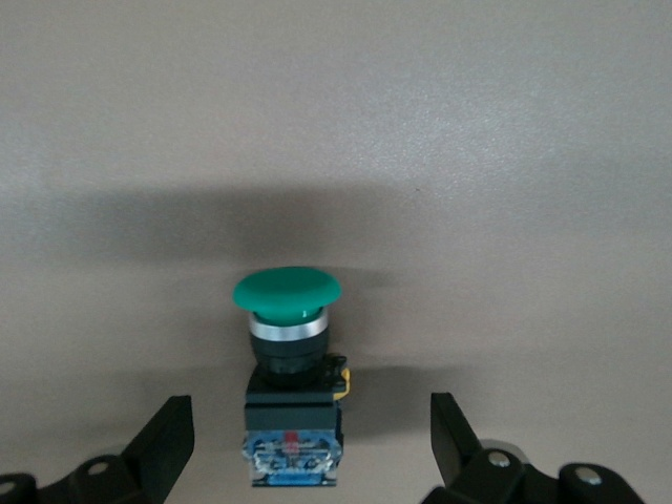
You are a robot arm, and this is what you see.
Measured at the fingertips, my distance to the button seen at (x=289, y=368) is 0.034 metres.
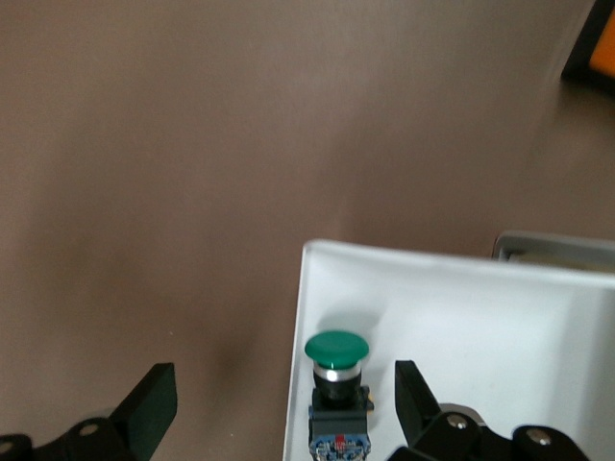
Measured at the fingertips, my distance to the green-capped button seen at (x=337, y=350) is 0.090 metres.
